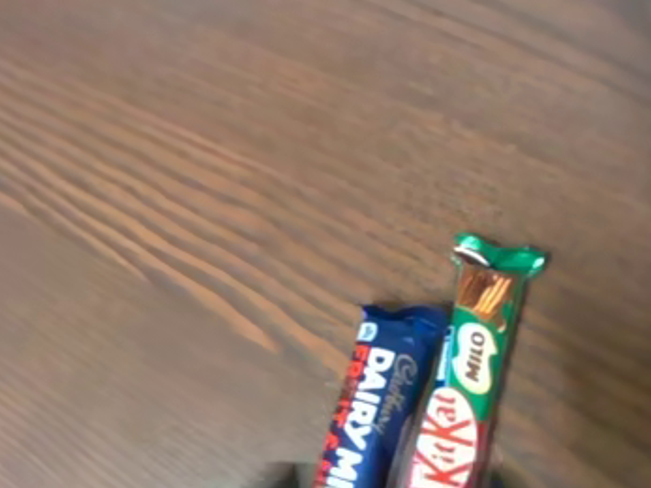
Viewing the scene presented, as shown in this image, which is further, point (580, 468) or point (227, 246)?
point (227, 246)

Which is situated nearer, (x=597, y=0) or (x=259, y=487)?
(x=259, y=487)

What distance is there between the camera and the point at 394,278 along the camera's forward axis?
280 millimetres

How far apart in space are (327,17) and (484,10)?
0.287 feet

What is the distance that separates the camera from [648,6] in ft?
1.030

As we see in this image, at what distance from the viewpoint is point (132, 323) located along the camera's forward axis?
0.297 metres

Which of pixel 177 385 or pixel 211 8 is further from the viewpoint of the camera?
pixel 211 8

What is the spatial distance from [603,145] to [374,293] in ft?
0.436

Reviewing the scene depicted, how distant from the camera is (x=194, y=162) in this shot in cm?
32.8

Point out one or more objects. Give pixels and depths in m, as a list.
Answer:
- KitKat bar (460, 417): 0.230 m
- table (64, 222): 0.329 m
- Dairy Milk bar (359, 457): 0.229 m

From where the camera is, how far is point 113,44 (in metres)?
0.373

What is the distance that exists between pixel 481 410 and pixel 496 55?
18.9 cm

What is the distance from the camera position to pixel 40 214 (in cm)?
33.3

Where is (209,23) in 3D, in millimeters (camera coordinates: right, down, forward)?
(-66, -126, 366)

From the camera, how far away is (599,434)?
0.235m

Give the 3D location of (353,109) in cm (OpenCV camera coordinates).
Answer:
(1.5, -6.9, 32.2)

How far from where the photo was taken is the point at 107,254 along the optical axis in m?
0.316

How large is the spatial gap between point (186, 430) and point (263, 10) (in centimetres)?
23.6
